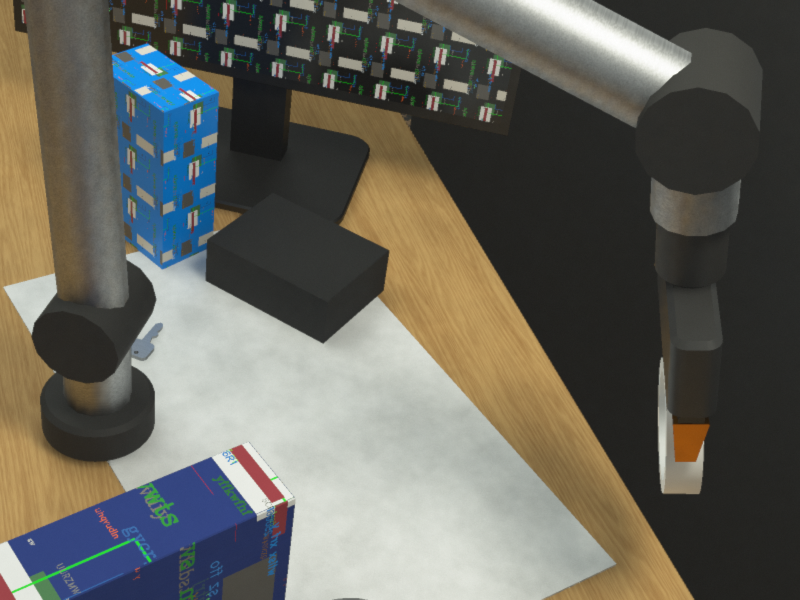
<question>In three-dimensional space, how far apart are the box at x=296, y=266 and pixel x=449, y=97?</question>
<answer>I'd say 0.24 metres.</answer>
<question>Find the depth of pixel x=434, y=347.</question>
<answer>Looks like 1.17 metres.</answer>
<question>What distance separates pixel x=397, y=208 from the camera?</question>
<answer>Roughly 1.33 metres.</answer>
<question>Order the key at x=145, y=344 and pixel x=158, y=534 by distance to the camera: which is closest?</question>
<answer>That would be pixel x=158, y=534.</answer>
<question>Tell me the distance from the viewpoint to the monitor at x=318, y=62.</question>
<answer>It's about 1.25 metres away.</answer>
